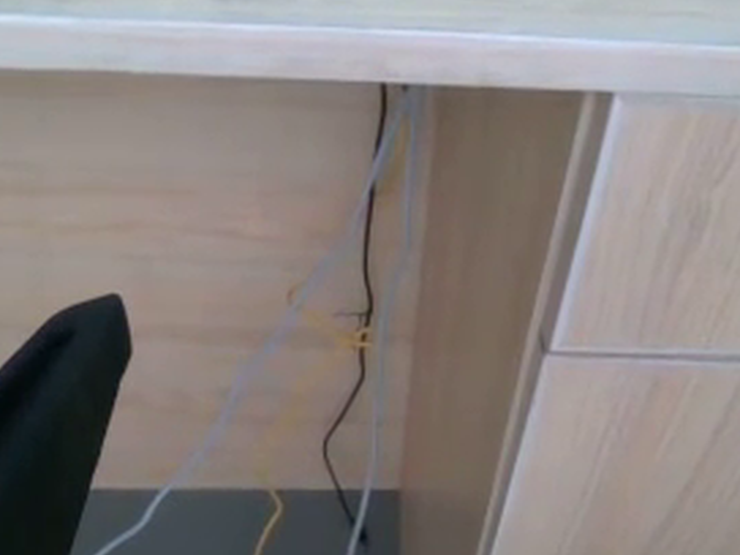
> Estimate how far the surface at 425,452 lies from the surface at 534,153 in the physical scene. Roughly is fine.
458 millimeters.
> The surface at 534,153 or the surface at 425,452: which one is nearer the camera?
The surface at 534,153.
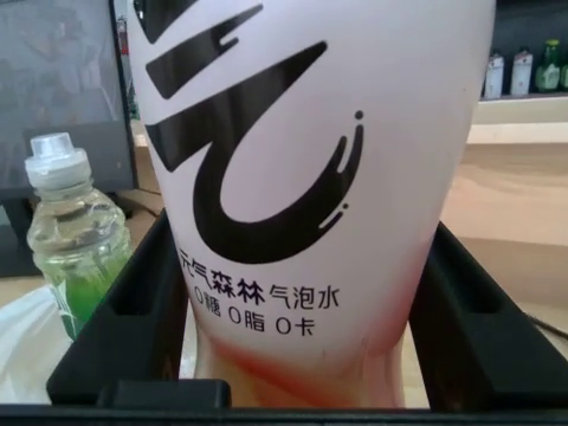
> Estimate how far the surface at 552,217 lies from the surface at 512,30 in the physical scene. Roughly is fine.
1471 millimeters.
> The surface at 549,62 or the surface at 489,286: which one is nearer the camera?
The surface at 489,286.
